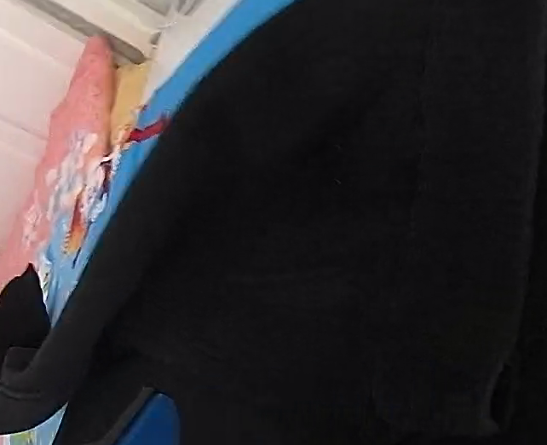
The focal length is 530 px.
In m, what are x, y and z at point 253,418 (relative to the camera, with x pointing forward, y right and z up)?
(0.241, -0.012, -0.093)

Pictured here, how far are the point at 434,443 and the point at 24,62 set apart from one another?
1.104m

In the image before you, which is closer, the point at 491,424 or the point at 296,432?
the point at 491,424

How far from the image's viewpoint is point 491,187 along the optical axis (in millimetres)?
156

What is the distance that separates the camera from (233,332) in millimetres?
257

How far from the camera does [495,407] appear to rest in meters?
0.149

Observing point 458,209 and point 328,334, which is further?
point 328,334

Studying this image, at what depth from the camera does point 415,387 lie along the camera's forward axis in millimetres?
168

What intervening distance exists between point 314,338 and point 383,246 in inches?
1.97

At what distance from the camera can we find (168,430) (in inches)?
4.12

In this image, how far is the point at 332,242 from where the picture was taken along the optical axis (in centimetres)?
22.2

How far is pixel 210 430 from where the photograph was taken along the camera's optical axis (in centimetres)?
26.6

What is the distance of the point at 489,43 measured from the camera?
0.521ft

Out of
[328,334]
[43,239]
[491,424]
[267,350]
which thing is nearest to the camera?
[491,424]

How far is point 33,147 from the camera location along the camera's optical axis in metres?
1.200

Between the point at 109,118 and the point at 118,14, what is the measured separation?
0.209m

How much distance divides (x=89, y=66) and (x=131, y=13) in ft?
0.408

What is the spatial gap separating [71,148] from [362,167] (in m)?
0.770

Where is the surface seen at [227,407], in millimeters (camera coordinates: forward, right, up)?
(258, -27, -93)

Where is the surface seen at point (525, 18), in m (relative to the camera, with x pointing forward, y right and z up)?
(0.150, 0.080, 0.069)

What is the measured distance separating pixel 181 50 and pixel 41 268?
456 mm

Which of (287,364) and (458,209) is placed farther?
(287,364)

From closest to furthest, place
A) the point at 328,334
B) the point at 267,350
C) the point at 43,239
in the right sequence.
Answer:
the point at 328,334, the point at 267,350, the point at 43,239
